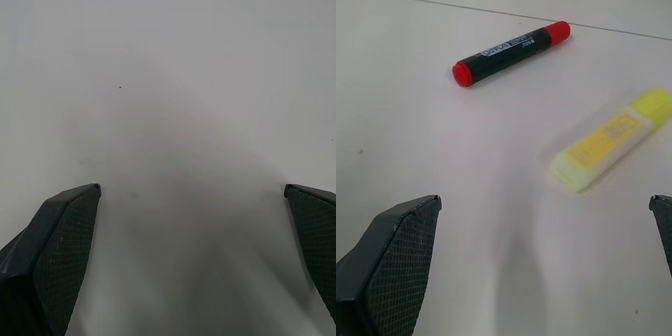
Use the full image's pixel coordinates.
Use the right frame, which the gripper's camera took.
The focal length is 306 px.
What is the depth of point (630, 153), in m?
0.193
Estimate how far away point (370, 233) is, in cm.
6.9
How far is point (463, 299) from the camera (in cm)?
12.9
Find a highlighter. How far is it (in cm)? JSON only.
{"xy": [615, 137], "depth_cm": 18.9}
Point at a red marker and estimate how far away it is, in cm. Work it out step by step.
Location: (510, 53)
Edge pixels: (507, 42), (517, 63)
Apparent size = sqrt((517 - 507)**2 + (63 - 42)**2) = 23 px
Actual size ~ 1.7 cm
Distance = focal length * actual size / apparent size = 306 * 1.7 / 23 = 22.6 cm
